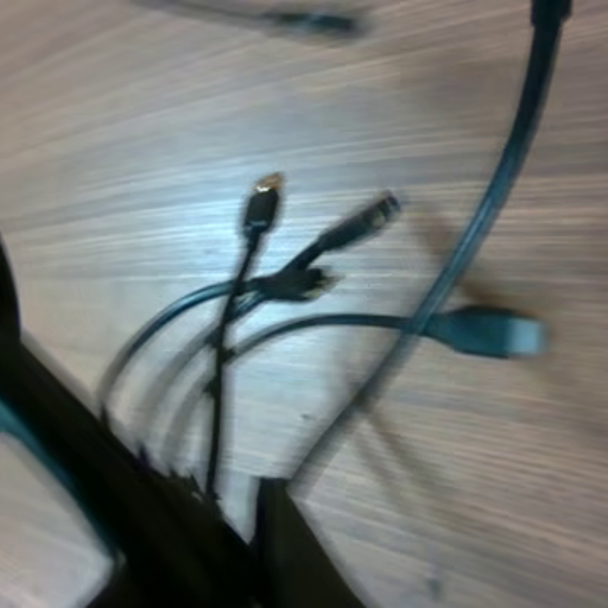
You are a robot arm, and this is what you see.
Is the plug @ (x=492, y=331) small enough across to fit a 1 centimetre opening? Reply YES or NO.
NO
